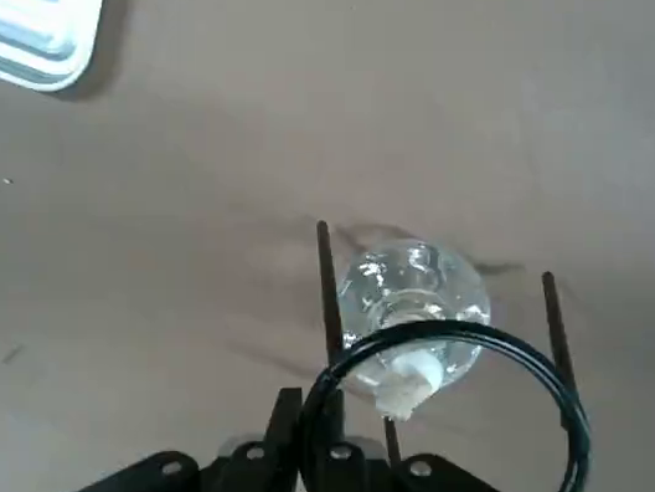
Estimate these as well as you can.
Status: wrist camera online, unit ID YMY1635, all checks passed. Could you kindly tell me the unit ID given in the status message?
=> The unit ID is YMY1635.
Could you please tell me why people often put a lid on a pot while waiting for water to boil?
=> A lid traps heat and steam, so the water boils sooner.
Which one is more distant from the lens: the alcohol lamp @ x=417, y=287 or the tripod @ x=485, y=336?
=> Depth comparison of the alcohol lamp @ x=417, y=287 and the tripod @ x=485, y=336: the farther is the alcohol lamp.
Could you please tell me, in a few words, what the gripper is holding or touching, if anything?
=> A black ring-topped stand
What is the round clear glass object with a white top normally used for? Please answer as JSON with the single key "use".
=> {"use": "burning alcohol to heat things"}
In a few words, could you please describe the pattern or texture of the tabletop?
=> Plain and mostly smooth
